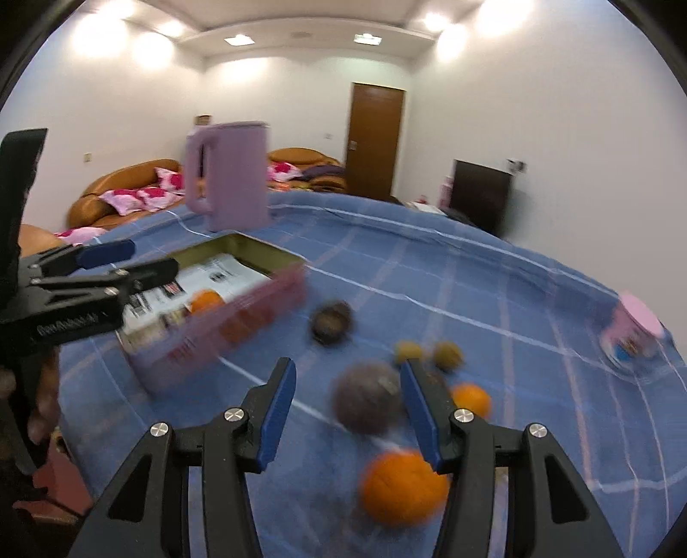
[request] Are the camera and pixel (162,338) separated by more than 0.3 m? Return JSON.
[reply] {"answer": false}
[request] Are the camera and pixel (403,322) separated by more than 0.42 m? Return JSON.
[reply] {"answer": false}
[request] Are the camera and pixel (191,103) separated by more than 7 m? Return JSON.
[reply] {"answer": false}
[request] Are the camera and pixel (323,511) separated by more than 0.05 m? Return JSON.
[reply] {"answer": true}
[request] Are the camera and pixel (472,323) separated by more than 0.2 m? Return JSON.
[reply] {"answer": true}
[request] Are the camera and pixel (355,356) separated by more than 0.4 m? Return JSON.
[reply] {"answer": false}
